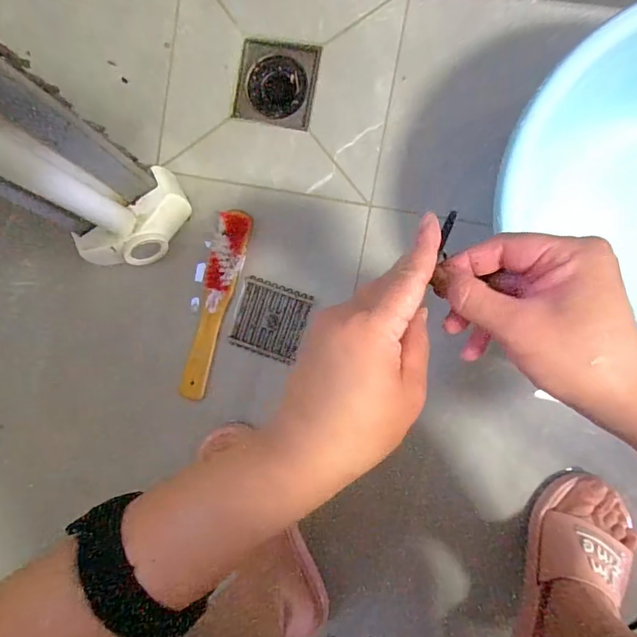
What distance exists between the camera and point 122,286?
560 millimetres

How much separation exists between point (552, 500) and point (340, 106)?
528 millimetres

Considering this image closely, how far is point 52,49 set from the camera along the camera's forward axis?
0.52m

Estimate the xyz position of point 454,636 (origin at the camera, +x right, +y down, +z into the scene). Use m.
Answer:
(0.171, 0.399, 0.532)

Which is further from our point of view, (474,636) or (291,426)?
(474,636)

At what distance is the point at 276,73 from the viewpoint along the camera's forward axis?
52.2cm

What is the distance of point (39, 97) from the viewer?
33.0 centimetres

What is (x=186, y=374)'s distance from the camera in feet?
1.74

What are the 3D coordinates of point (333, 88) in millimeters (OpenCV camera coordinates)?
(18, -276, 509)

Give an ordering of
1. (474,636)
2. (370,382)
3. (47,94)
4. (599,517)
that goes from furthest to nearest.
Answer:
(474,636) > (599,517) > (47,94) > (370,382)

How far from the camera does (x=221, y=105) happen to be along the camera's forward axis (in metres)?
0.53

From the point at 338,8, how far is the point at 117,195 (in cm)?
33.5

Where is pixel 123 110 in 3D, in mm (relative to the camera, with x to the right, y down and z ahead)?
(-241, -258, 525)

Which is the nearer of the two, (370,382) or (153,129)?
(370,382)

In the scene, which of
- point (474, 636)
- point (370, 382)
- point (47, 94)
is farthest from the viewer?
point (474, 636)

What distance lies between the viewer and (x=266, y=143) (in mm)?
520

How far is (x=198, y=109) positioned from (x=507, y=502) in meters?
0.61

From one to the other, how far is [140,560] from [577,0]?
625mm

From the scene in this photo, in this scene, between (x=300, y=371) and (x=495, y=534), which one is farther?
(x=495, y=534)

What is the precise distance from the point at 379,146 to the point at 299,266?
0.17 meters

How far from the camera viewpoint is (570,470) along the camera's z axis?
493 millimetres

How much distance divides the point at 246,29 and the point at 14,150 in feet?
1.03

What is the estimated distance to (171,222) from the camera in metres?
0.49
